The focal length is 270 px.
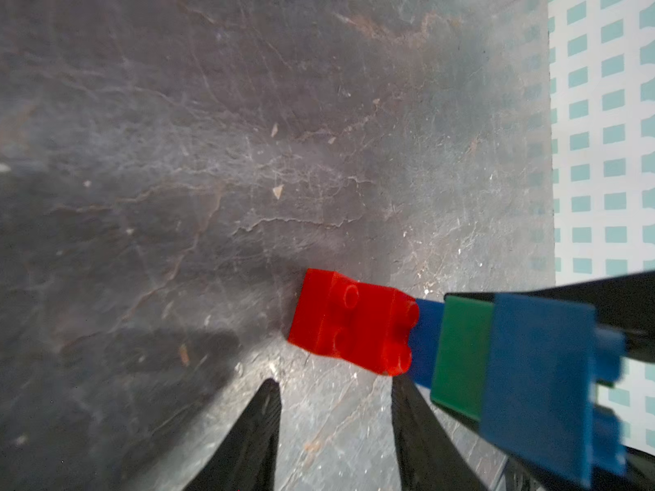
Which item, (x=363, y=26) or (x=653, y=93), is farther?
(x=653, y=93)

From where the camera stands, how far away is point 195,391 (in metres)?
0.096

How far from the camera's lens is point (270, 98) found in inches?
4.54

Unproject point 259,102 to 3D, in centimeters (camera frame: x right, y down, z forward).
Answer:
(-2.8, -5.5, 11.2)

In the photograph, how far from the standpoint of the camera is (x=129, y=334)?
84mm

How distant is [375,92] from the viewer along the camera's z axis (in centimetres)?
16.2

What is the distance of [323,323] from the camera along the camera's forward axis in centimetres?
11.4

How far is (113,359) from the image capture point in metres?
0.081

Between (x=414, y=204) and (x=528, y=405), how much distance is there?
5.41 inches

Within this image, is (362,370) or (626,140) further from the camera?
(626,140)

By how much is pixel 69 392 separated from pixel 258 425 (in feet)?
0.167

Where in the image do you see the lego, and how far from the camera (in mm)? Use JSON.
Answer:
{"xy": [353, 324], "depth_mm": 118}

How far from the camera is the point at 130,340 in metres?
0.084

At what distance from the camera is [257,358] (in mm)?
112

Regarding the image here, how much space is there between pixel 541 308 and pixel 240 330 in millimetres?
99

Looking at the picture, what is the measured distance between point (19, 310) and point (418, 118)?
0.216 metres

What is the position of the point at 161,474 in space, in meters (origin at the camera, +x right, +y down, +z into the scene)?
(-0.053, 0.068, 0.090)

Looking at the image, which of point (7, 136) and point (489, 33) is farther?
point (489, 33)
